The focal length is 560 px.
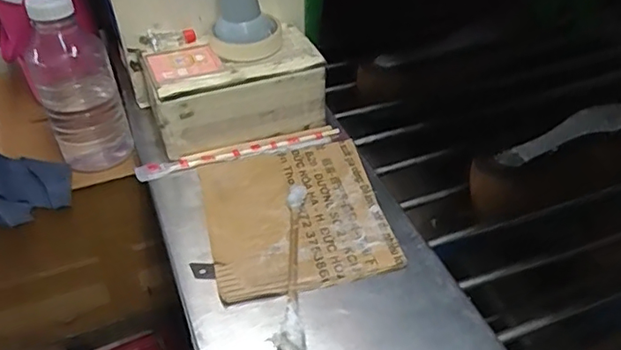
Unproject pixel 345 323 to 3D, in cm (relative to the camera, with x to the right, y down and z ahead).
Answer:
(3.0, 12.8, 48.1)

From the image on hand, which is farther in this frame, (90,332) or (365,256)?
(90,332)

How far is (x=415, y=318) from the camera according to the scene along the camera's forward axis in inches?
19.07

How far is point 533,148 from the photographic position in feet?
2.10

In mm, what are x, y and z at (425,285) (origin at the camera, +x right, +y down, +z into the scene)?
(106, 102, 510)

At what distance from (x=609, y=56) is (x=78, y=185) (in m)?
0.84

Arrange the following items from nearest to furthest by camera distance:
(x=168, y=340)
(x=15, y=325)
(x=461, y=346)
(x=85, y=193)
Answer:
(x=461, y=346) → (x=85, y=193) → (x=15, y=325) → (x=168, y=340)

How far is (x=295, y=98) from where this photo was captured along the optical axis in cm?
66.1

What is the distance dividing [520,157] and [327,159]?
0.728 ft

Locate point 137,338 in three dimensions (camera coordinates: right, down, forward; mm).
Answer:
(-322, 303, 1054)

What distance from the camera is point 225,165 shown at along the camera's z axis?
2.099 ft

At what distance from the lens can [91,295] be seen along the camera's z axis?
88.0 centimetres

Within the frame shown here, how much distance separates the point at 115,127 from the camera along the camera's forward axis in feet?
2.51

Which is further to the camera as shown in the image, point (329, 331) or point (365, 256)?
point (365, 256)

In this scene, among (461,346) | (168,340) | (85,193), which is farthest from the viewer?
(168,340)

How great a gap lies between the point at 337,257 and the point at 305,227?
48mm

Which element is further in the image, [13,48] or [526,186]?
[13,48]

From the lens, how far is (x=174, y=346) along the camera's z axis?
41.37 inches

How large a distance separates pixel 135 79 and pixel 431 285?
1.452 feet

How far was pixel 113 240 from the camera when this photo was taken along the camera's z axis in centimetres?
82.9

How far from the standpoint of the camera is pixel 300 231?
0.55 metres

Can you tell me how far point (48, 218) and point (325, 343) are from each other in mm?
472

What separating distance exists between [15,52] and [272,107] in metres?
0.42
